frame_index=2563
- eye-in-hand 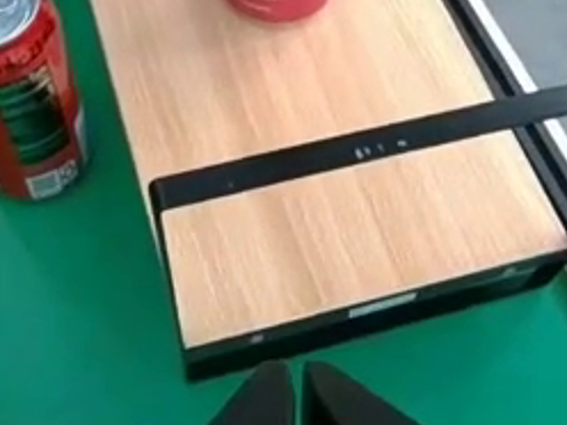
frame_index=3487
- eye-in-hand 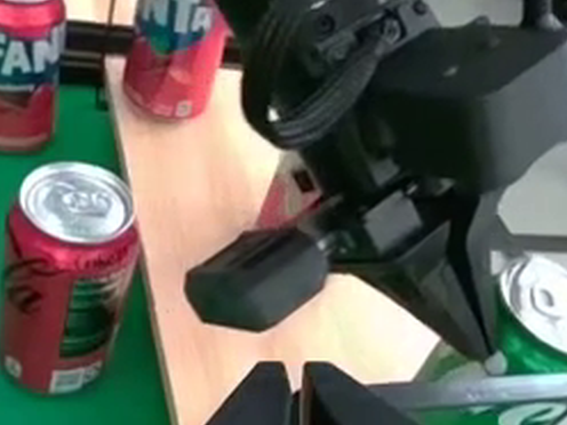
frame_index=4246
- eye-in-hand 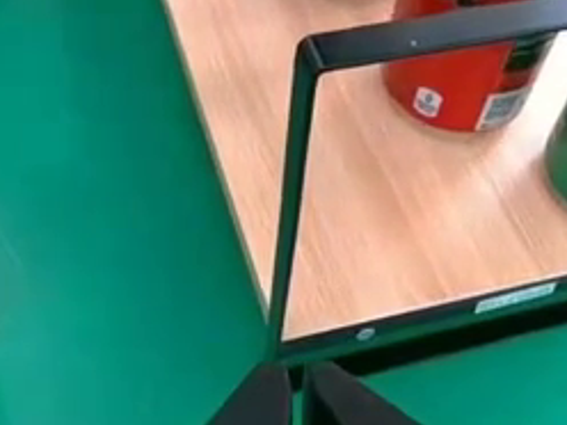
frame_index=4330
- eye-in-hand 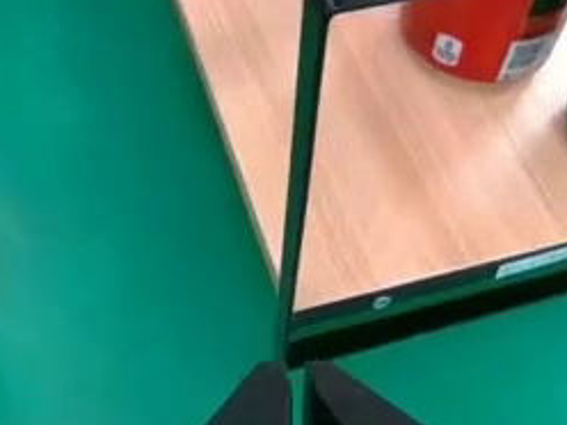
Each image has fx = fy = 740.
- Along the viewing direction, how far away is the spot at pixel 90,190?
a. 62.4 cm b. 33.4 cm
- b
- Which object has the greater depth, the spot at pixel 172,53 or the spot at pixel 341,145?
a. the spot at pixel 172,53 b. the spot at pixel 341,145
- a
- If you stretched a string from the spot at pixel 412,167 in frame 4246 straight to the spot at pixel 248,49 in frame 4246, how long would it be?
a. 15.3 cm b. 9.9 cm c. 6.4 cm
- b
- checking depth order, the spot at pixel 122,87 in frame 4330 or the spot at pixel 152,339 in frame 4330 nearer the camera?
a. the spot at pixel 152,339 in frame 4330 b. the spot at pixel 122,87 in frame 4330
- a
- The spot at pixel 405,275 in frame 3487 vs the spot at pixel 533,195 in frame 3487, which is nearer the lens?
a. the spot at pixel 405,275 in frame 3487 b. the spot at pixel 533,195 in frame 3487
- a
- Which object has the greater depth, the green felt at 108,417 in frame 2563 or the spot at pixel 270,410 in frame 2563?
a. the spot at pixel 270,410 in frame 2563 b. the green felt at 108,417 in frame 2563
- b
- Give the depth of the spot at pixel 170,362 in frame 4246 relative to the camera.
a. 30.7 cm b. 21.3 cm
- a
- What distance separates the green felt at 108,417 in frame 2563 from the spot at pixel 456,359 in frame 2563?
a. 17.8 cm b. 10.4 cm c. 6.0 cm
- a
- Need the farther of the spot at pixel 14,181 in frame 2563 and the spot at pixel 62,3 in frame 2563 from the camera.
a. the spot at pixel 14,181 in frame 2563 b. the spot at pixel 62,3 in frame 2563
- b
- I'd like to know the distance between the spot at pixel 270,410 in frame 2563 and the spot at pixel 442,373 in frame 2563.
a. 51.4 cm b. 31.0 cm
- b
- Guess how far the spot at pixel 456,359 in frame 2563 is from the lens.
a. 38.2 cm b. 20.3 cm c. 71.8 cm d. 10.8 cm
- a
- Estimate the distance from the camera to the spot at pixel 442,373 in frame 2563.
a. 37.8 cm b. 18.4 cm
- a
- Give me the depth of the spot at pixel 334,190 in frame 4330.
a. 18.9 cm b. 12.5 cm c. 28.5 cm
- c
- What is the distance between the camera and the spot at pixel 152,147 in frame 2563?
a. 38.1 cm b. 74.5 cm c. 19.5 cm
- a
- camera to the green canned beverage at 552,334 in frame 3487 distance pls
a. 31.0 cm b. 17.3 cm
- a
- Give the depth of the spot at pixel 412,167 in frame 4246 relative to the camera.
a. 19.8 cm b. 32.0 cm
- b
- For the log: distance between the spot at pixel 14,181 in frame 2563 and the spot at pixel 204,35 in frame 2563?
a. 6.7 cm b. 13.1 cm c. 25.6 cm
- b
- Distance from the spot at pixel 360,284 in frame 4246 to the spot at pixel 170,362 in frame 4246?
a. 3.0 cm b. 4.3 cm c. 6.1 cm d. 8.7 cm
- d
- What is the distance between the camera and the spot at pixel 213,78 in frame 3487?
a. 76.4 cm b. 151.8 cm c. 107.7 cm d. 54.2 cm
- d
